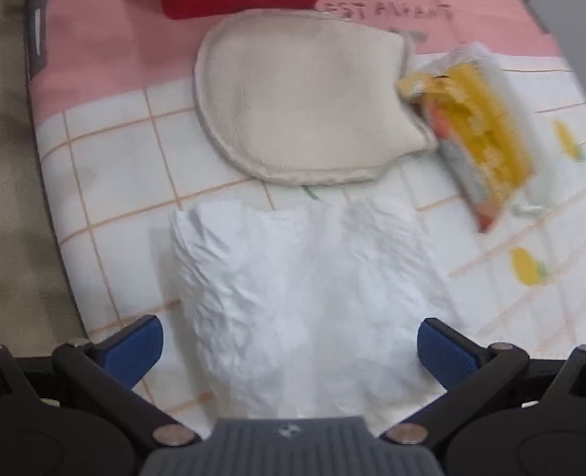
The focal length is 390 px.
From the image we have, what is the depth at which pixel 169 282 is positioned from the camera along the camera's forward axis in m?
0.195

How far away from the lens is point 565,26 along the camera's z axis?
1.141 metres

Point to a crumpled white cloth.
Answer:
(298,293)

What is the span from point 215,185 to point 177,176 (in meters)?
0.021

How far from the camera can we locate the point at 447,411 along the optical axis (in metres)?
0.065

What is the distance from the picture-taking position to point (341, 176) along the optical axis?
0.239m

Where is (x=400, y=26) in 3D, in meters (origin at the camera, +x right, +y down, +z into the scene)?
(0.092, -0.179, 0.293)

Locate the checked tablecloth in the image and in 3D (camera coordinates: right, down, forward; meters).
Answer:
(118, 166), at (-0.094, -0.038, 0.197)

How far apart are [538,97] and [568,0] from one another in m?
1.347

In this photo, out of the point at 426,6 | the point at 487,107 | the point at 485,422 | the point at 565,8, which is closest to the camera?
the point at 485,422

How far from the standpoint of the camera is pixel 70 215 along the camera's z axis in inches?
7.31

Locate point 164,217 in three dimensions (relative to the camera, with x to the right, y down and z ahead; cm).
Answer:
(-6.7, -1.1, 20.0)

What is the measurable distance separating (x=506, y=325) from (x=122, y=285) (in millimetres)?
264

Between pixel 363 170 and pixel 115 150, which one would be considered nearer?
pixel 115 150

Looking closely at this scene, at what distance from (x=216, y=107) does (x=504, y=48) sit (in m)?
0.330

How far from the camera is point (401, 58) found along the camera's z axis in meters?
0.276

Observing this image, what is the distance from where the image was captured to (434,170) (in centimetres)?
27.0

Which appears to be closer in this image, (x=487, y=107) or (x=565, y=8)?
(x=487, y=107)

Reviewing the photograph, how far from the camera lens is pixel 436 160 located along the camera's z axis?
0.273m
